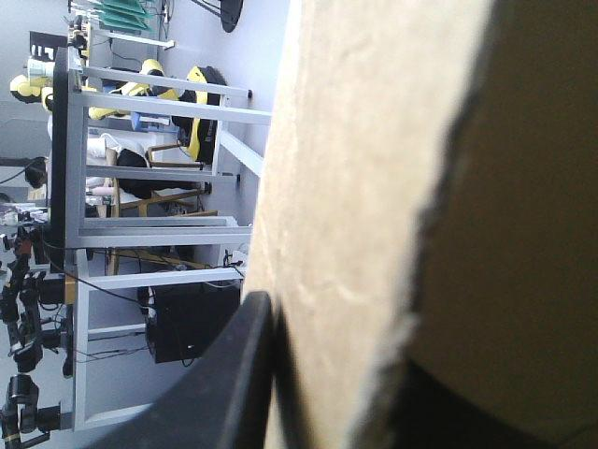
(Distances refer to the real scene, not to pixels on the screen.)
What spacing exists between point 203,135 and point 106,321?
57.87 inches

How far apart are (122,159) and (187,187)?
53.4cm

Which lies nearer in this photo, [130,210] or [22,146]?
[130,210]

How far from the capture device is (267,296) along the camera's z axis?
11.0 centimetres

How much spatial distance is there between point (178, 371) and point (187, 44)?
306.5cm

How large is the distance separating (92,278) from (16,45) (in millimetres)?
3991

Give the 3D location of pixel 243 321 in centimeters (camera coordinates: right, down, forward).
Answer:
(-1.1, 2.5, 9.7)

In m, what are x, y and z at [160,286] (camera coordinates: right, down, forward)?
(-0.625, 0.394, 2.144)

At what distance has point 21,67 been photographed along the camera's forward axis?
15.784 feet

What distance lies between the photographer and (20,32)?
15.501 feet

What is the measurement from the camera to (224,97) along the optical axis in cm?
308.0

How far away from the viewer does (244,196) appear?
2925 millimetres

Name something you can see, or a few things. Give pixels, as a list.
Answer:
- board (355, 187)

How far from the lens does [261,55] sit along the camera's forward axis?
2784mm

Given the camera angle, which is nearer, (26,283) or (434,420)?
(434,420)

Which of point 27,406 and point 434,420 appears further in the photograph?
point 27,406

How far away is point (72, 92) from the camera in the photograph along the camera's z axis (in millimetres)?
1704

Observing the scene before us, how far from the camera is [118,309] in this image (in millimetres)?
2632
